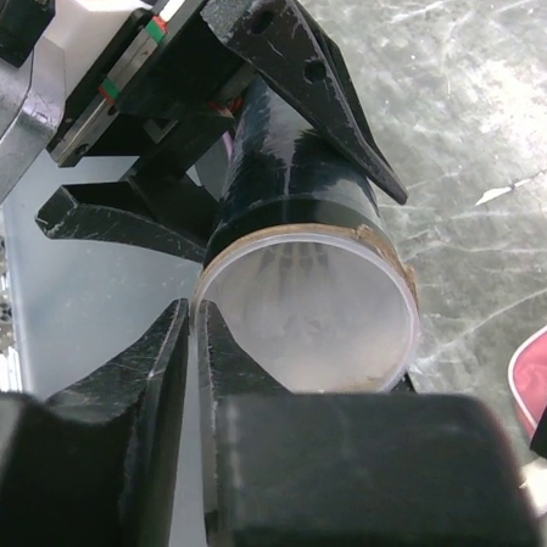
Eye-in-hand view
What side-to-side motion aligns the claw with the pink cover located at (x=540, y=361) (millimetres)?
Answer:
214 right
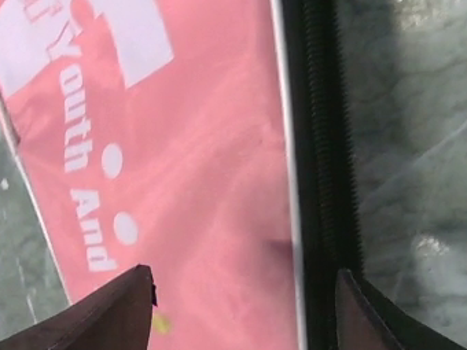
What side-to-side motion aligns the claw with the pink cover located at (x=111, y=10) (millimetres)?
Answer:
44 left
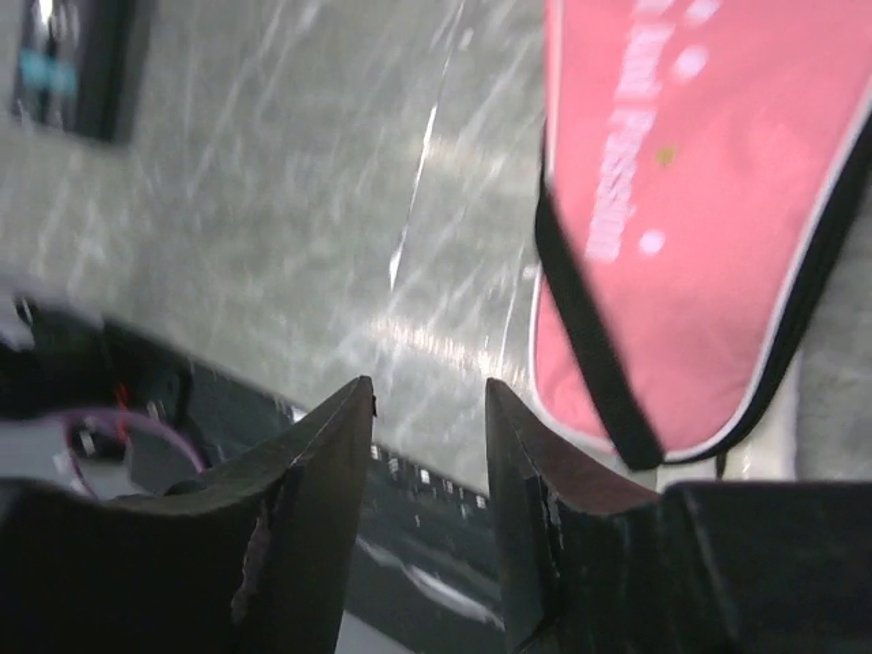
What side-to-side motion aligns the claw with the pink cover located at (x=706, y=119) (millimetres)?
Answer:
116 right
